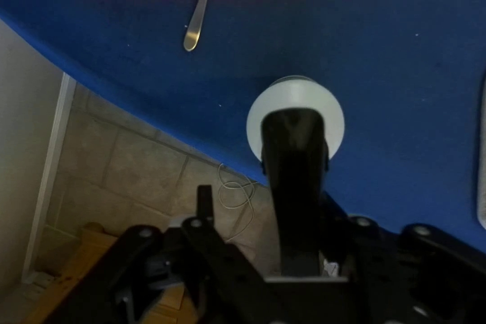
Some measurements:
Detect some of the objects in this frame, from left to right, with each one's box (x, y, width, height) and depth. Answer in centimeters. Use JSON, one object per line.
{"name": "wooden chair", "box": [22, 223, 175, 101], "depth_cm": 141.0}
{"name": "metal spoon", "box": [184, 0, 23, 52], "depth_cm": 33.6}
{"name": "white cable", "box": [217, 163, 42, 80], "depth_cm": 136.6}

